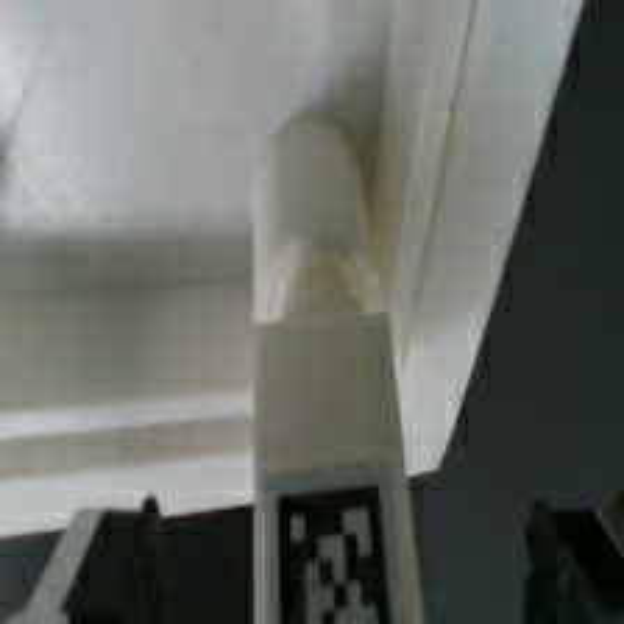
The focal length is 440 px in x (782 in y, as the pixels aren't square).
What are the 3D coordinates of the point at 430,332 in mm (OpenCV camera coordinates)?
(32, 4, 124)

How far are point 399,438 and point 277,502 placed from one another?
0.086 feet

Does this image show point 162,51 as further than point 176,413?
No

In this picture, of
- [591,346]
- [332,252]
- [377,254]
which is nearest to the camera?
[332,252]

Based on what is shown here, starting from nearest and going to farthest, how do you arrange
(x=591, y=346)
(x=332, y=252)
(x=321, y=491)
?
(x=321, y=491) → (x=332, y=252) → (x=591, y=346)

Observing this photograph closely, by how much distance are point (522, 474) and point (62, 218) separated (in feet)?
0.706

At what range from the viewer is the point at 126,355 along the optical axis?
0.130 meters

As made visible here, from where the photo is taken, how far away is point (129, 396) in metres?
0.125

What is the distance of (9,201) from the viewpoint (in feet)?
0.396

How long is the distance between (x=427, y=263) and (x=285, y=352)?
0.040 metres

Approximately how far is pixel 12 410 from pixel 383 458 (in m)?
0.103

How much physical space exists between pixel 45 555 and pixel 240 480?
0.389ft

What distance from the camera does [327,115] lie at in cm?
11.9

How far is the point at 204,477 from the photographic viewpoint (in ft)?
0.471

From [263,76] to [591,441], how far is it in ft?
0.657

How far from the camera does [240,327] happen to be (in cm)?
13.5

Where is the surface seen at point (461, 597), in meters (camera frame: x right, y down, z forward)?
(0.097, 0.109, 0.295)

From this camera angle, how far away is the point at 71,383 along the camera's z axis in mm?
126

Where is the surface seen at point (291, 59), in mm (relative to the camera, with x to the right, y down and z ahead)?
(-6, -35, 111)

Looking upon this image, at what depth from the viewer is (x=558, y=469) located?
0.230m

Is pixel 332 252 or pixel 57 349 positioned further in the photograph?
pixel 57 349

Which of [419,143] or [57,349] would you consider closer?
[419,143]

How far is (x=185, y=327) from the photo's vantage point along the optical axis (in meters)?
0.134
